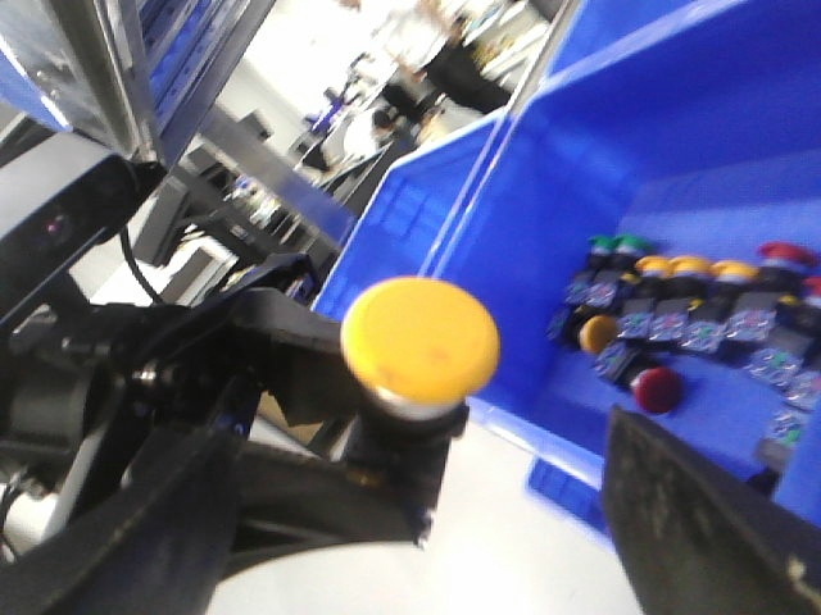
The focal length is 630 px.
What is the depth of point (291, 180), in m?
1.027
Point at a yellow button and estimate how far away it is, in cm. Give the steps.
Position in the image: (420, 340)
Edge pixels: (341, 341), (499, 341)
Size in the image = 499 − 341 = 158 px
Actual size ≈ 3.7 cm
Depth = focal length × actual size / size in the image = 630 × 3.7 / 158 = 14.8 cm
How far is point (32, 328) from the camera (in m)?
0.204
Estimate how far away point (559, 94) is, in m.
0.599
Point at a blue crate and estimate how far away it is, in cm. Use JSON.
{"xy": [676, 137], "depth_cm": 57.4}
